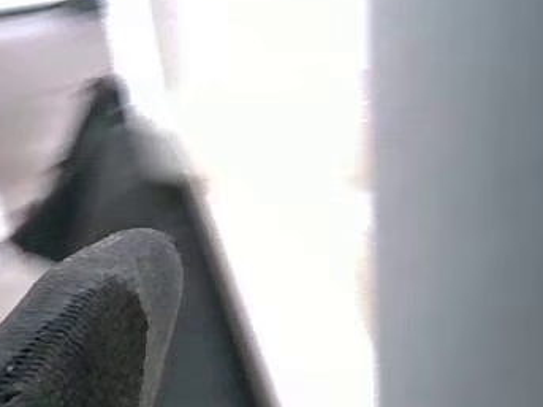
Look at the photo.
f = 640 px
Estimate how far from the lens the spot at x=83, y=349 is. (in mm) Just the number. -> 71
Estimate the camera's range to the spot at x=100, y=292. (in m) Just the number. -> 0.077
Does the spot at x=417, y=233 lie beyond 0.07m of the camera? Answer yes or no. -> No
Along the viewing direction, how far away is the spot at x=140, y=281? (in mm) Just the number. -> 83
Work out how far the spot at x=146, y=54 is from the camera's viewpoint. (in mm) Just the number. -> 355
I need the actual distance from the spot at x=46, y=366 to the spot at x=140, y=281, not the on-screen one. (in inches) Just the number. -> 0.7
